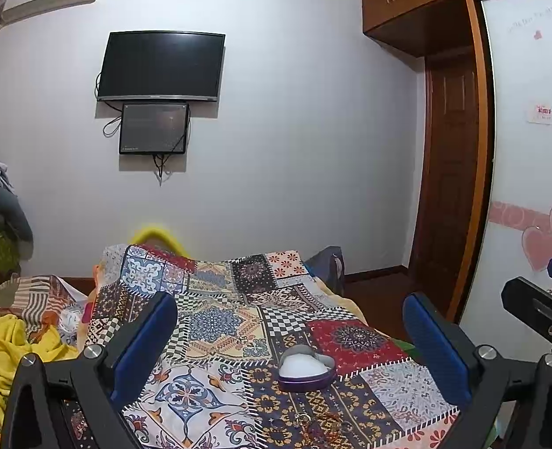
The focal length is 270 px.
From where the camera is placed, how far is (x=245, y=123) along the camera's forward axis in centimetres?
156.9

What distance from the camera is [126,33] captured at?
43.38 inches

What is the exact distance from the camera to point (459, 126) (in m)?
1.621

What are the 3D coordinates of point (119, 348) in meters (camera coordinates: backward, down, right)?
(-0.073, 0.042, -0.053)

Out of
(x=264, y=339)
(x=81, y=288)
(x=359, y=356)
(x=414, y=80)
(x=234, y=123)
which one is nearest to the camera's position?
(x=359, y=356)

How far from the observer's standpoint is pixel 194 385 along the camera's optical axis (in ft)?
1.162

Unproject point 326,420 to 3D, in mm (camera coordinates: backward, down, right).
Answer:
(-315, 287, 69)

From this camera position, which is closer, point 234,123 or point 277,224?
point 234,123

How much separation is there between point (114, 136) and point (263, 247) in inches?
47.08

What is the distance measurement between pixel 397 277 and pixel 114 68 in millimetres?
2651

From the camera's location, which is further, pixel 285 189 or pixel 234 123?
pixel 285 189

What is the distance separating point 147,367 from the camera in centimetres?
8.2

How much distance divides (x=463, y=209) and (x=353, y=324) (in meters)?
1.637

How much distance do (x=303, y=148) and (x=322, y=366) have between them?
4.974ft

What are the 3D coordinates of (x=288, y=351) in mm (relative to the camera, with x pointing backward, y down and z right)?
(-455, 231, 20)

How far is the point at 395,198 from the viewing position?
212.9cm

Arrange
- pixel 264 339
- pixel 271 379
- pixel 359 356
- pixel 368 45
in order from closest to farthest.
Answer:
pixel 271 379, pixel 359 356, pixel 264 339, pixel 368 45

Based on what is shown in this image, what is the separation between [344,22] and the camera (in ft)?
5.223

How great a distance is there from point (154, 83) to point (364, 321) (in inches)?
60.15

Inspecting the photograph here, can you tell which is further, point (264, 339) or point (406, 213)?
point (406, 213)

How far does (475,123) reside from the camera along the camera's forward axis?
4.829 feet

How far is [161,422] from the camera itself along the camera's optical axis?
261 millimetres

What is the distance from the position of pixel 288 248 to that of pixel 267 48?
1.362 m
